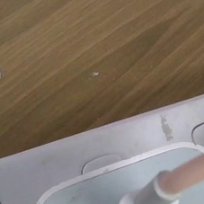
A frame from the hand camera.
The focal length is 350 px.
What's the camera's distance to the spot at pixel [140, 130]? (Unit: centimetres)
12.3
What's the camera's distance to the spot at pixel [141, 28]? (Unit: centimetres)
17.4
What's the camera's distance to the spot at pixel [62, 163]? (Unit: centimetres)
11.7
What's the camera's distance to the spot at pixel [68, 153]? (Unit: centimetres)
11.8
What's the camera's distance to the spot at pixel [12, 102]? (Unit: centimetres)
15.7
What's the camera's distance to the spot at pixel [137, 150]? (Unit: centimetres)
12.1
